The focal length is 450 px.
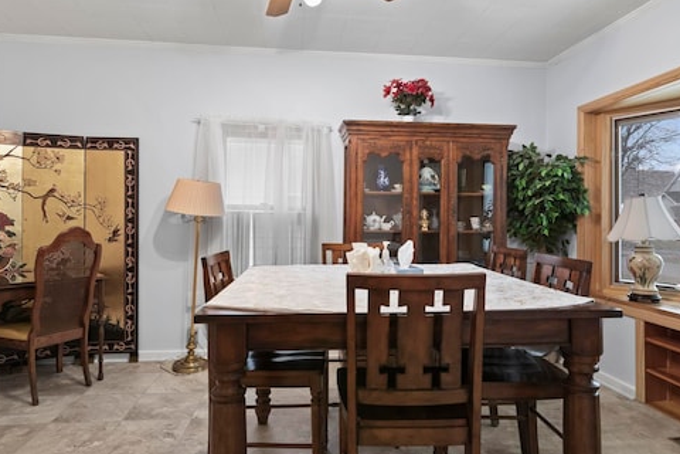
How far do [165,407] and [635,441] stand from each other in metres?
2.66

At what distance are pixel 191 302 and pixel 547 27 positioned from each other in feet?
11.2

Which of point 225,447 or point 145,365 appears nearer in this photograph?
point 225,447

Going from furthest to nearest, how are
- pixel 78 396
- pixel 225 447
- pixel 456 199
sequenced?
pixel 456 199 → pixel 78 396 → pixel 225 447

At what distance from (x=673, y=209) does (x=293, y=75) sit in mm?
3015

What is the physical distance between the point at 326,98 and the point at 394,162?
85 centimetres

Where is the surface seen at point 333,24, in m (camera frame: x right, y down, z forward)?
(-0.05, -1.47, 3.28)

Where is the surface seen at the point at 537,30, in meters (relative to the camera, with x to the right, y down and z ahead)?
(1.47, -1.46, 3.33)

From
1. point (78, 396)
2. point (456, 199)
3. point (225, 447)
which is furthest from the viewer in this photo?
point (456, 199)

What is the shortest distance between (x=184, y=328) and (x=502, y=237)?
2.69m

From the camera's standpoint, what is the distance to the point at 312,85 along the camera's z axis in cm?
382

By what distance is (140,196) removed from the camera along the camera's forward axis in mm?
3695

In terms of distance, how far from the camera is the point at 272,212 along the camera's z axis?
374 cm

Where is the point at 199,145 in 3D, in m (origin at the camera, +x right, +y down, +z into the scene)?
(-1.15, -0.67, 3.69)

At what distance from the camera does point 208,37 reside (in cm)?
353

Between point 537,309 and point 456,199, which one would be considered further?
point 456,199

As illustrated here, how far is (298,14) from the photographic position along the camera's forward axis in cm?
313

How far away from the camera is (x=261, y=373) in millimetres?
1812

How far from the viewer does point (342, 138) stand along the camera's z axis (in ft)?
12.5

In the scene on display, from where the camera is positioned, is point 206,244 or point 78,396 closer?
point 78,396

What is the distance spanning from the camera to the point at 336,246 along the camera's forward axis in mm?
3104

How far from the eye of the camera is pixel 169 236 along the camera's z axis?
3730 millimetres

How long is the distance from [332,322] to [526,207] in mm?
2639
